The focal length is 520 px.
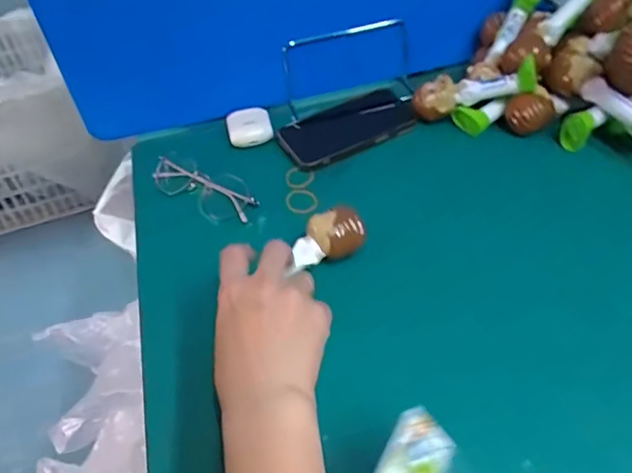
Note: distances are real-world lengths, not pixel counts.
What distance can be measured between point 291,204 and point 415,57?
0.313m

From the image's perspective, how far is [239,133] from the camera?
0.564 m

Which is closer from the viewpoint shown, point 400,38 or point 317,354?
point 317,354

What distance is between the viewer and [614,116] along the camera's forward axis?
51.5 centimetres

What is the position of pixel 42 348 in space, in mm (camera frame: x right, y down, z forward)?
(-671, 276, 1271)

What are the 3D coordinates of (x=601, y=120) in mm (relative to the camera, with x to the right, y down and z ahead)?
(288, -117, 520)

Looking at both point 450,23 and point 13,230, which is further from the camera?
point 13,230

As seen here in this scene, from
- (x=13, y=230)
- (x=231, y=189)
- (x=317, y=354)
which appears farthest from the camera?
(x=13, y=230)

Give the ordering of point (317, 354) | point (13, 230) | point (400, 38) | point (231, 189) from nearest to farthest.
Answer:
point (317, 354)
point (231, 189)
point (400, 38)
point (13, 230)

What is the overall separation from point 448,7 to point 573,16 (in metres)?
0.156

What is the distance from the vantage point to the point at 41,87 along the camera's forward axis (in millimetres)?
1311

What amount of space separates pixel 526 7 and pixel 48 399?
49.82 inches

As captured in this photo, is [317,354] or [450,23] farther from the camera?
[450,23]

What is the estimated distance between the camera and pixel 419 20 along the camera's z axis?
0.639 m

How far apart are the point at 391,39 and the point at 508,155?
0.215m

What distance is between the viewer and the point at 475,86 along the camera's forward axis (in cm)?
54.1

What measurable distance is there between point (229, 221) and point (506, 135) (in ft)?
1.006

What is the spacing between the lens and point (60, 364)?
4.087 feet

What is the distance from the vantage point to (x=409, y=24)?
63.6cm

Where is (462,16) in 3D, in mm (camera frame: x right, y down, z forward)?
(187, -282, 661)

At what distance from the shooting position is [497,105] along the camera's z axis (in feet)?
1.806

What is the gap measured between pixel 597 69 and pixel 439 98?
153mm

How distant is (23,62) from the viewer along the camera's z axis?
1.988 m
